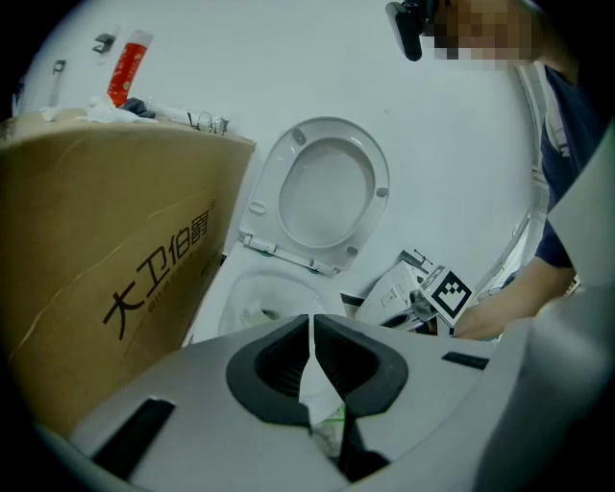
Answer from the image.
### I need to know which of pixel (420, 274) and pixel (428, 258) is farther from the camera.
My answer is pixel (428, 258).

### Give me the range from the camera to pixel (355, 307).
It's about 103.1cm away.

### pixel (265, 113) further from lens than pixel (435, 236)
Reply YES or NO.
NO

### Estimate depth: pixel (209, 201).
I'd estimate 32.5cm.

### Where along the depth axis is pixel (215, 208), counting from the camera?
About 38.8cm from the camera.

